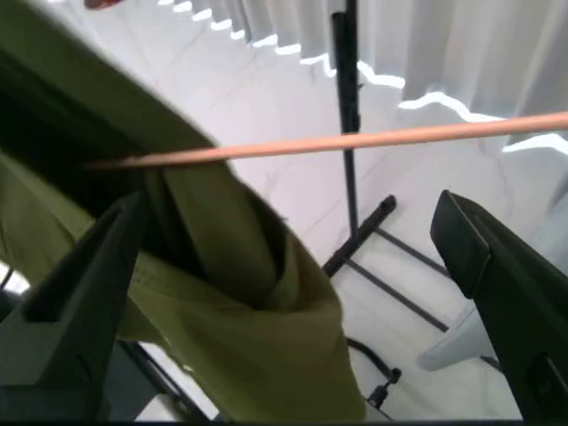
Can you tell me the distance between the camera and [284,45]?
1.82 metres

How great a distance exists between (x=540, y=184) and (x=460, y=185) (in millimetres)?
225

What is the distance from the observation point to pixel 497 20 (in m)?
1.13

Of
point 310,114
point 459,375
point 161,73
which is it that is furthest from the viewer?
point 161,73

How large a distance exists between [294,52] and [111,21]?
133.2cm

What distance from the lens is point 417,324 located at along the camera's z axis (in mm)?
1049

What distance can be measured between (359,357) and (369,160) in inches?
27.06

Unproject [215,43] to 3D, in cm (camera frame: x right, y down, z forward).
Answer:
(-35.6, -88.8, 197.3)

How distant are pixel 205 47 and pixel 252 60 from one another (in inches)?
12.91

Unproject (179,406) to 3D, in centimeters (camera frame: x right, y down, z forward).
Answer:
(-9.5, 17.6, 34.2)

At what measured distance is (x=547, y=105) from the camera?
1.19 m

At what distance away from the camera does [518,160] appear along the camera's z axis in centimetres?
127.8

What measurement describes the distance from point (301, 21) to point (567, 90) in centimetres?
100.6

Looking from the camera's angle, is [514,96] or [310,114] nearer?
[514,96]

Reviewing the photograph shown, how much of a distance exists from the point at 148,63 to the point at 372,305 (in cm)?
170.5

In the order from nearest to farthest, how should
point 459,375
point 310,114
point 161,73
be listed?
point 459,375, point 310,114, point 161,73

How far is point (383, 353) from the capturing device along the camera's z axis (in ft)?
3.37

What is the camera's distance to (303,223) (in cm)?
129.2

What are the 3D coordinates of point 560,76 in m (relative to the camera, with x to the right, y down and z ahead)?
(0.777, -0.385, 1.109)

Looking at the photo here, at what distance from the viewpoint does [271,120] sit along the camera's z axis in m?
1.59

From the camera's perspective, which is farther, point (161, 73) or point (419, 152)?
point (161, 73)

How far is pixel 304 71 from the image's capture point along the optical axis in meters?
1.71

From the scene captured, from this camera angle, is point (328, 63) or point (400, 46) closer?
point (400, 46)
